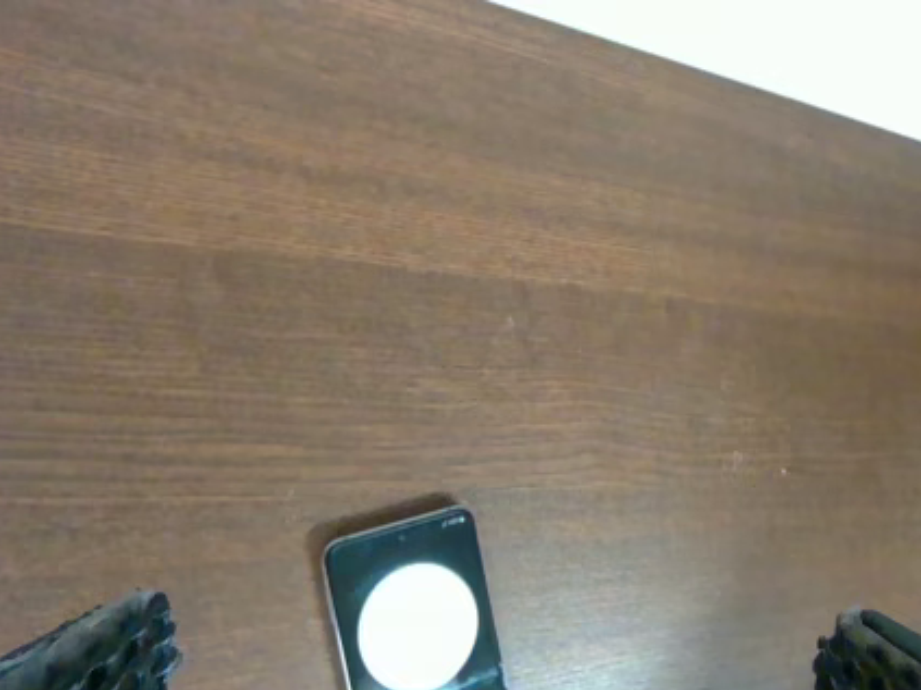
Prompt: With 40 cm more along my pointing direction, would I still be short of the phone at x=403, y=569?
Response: Nope.

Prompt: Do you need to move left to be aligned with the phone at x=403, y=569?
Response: Yep.

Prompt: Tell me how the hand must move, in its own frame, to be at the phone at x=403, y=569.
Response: Left: 4.8 cm, down: 13.6 cm, forward: 17.7 cm.

